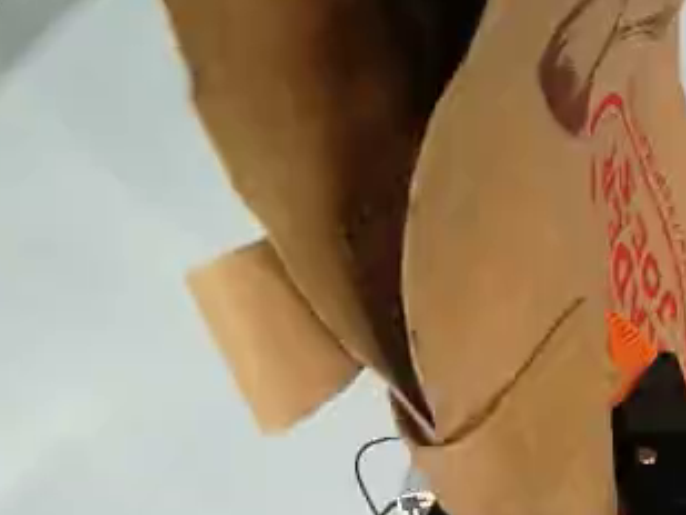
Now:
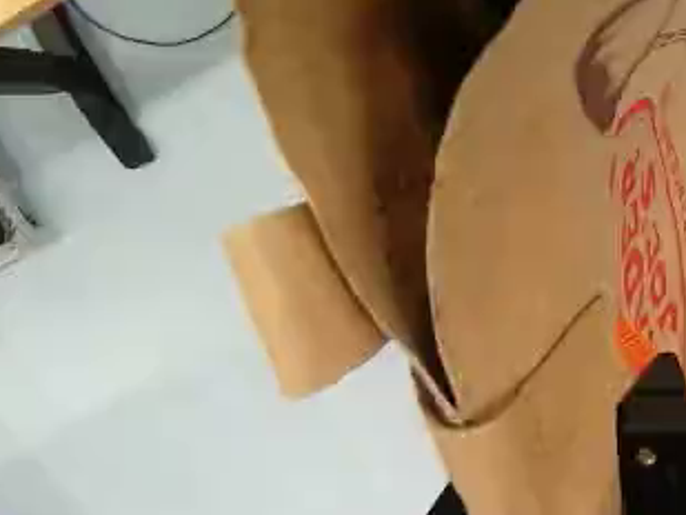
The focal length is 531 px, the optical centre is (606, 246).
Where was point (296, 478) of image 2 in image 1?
out of view
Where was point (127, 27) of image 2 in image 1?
out of view
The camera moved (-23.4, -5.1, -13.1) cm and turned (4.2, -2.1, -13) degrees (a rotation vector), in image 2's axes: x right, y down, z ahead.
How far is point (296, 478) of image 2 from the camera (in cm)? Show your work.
Same point in image 1: out of view, so can't triangulate
Depth by eye: about 144.3 cm
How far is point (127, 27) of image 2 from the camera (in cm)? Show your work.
Same point in image 1: out of view, so can't triangulate
Depth by eye: about 113.3 cm
